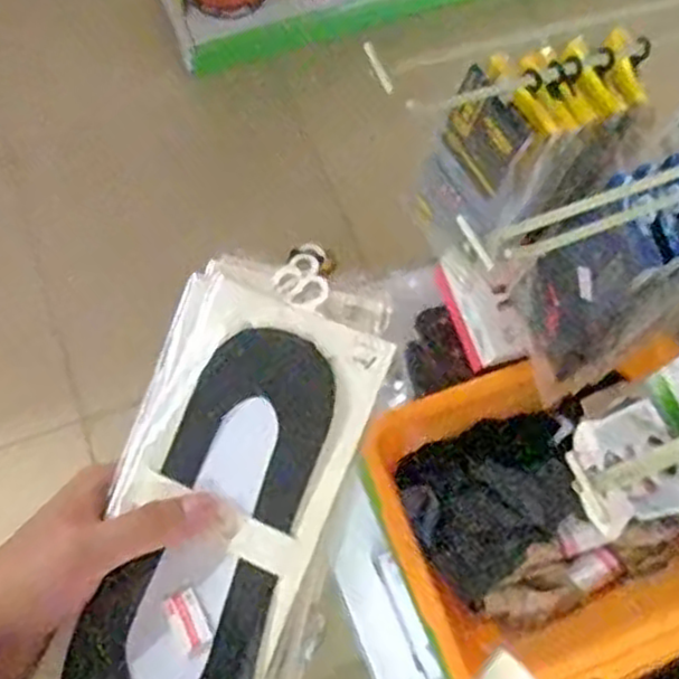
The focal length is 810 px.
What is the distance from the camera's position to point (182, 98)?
1.699 m

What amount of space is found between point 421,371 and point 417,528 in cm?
17.2

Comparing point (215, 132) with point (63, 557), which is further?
point (215, 132)

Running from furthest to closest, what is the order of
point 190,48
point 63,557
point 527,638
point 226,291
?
point 190,48
point 527,638
point 226,291
point 63,557

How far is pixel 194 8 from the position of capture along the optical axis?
158.2 centimetres

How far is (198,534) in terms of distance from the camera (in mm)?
366

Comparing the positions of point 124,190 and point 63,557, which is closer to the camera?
point 63,557

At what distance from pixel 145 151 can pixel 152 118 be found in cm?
7.4

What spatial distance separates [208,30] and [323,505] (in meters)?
1.455

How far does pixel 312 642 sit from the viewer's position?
0.385 m

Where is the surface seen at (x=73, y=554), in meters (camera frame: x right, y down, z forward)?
(-0.116, 0.093, 0.353)

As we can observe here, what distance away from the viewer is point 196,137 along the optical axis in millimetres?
1725

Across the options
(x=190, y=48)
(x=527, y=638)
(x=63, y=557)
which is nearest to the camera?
(x=63, y=557)

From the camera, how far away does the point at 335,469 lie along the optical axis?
36.7cm

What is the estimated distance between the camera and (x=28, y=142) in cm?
167.9

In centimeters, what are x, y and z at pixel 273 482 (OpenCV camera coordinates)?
(-3.0, 6.5, 37.3)

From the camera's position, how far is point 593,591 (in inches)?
34.62

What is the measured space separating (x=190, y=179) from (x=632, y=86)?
1.323 metres

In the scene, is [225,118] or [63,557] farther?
[225,118]

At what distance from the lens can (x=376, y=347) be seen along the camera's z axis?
376 mm

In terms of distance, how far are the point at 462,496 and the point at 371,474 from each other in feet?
0.444

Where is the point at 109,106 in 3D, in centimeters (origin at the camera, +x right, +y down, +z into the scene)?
(-50.2, -50.6, 171.3)

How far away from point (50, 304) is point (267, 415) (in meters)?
1.579
